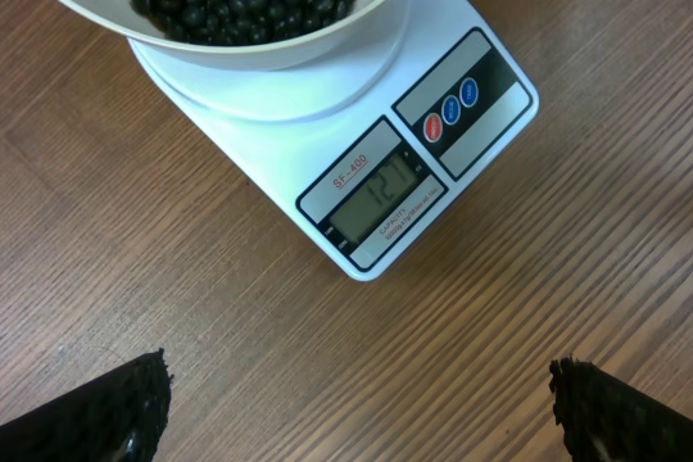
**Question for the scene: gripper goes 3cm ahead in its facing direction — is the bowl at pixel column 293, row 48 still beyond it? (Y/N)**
Y

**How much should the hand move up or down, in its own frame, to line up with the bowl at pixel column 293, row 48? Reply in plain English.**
Should be 6.6cm up.

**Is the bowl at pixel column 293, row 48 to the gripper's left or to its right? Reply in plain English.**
Left, no doubt.

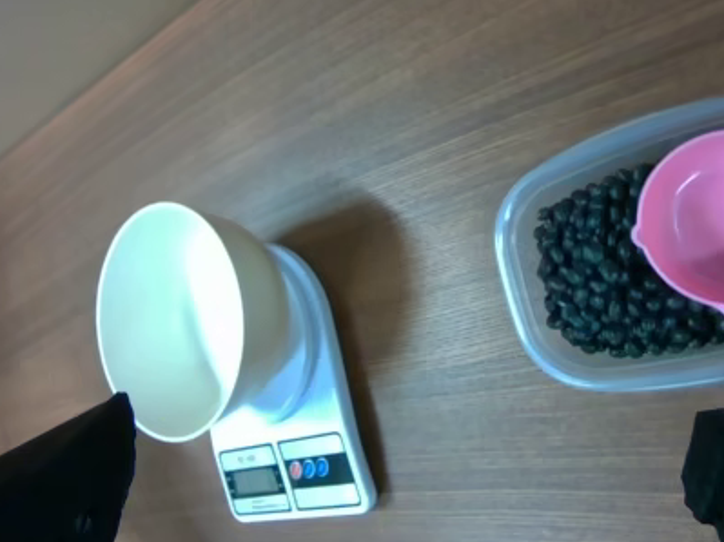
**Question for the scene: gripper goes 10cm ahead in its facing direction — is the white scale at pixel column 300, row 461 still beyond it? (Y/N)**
Y

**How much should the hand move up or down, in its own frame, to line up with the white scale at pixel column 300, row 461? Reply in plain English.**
Should be 28.3cm down.

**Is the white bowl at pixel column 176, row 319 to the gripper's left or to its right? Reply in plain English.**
Left, no doubt.

